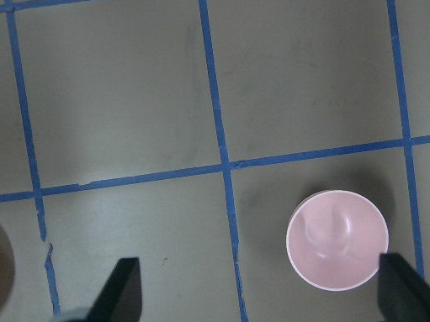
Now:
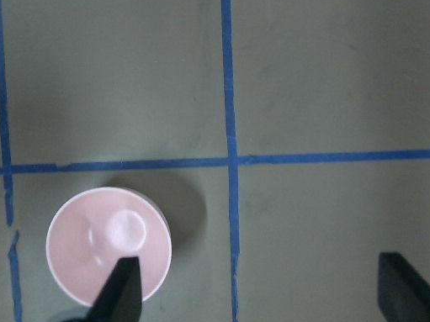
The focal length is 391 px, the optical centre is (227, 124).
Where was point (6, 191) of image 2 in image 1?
[38, 211]
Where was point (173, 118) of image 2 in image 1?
[173, 137]
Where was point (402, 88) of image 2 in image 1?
[356, 94]
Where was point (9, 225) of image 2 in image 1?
[43, 240]
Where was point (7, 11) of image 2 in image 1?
[25, 61]
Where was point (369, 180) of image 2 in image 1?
[338, 171]
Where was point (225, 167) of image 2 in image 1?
[220, 172]
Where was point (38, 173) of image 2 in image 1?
[64, 193]
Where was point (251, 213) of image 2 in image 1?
[244, 207]
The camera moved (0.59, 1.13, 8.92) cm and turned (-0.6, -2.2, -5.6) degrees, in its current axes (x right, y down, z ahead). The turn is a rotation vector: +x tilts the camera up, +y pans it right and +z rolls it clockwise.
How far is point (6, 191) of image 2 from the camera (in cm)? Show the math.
In image 1: (38, 211)
Lens distortion: small
With the camera's turn undone = (38, 211) rotated by (0.6, 2.2, 5.6) degrees = (49, 187)
Shift in x = 49 − 6 = 43 px
Pixels from centre = 49 − 227 = -178 px
Depth = (focal length × move right − pixels from centre × move ahead) ÷ shift = (391 × 0.59 − (-178) × 8.92) ÷ 43 = (230.69 − (-1587.76)) ÷ 43 = 1818.45 ÷ 43 = 42.3 cm
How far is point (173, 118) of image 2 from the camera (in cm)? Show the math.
In image 1: (173, 137)
Lens distortion: small
With the camera's turn undone = (173, 137) rotated by (0.6, 2.2, 5.6) degrees = (187, 128)
Shift in x = 187 − 173 = 14 px
Pixels from centre = 187 − 227 = -40 px
Depth = (focal length × move right − pixels from centre × move ahead) ÷ shift = (391 × 0.59 − (-40) × 8.92) ÷ 14 = (230.69 − (-356.8)) ÷ 14 = 587.49 ÷ 14 = 42.0 cm
